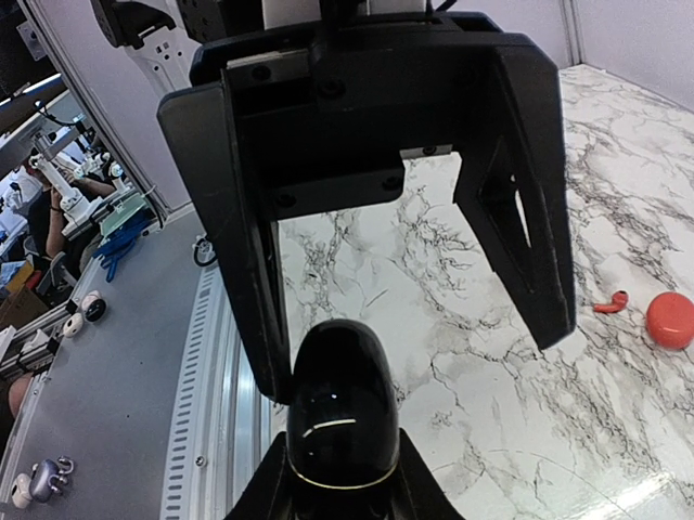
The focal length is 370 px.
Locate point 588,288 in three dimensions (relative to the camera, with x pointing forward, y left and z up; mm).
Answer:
(281, -223, -28)

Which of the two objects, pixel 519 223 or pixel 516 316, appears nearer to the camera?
pixel 519 223

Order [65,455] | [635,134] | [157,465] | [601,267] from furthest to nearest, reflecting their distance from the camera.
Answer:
1. [635,134]
2. [65,455]
3. [157,465]
4. [601,267]

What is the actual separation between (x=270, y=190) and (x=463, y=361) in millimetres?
231

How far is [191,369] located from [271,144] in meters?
0.364

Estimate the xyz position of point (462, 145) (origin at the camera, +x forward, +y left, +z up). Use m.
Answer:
(0.127, -0.046, 0.041)

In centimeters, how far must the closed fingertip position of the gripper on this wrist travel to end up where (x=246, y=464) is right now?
24.8

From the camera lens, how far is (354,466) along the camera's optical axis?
0.204ft

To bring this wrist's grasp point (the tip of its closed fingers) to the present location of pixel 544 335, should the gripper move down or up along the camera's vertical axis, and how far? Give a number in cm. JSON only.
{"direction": "up", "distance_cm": 3.2}

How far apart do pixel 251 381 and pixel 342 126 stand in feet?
1.012

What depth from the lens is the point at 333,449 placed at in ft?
0.210

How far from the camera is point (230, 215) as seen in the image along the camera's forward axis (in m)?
0.079

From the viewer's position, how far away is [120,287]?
0.641 metres

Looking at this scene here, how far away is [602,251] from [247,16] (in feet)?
1.162

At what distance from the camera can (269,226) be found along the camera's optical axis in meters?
0.124

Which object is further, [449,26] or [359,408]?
[449,26]

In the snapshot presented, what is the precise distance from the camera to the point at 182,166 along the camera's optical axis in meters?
0.080

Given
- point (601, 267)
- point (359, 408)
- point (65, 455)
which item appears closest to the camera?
point (359, 408)

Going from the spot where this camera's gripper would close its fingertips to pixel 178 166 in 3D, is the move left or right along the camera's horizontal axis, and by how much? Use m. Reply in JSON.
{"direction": "left", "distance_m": 0.038}

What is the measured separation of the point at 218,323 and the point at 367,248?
0.675 feet

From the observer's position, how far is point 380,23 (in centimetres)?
9.6

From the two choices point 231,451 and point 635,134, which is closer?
point 231,451

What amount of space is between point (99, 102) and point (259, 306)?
798mm

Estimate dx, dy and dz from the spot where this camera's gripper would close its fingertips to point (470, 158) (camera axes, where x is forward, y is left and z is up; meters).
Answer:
(0.029, -0.045, 0.087)

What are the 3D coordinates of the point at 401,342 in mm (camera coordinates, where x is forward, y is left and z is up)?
(326, -57, -76)

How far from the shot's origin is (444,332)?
0.316 metres

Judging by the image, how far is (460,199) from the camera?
138 mm
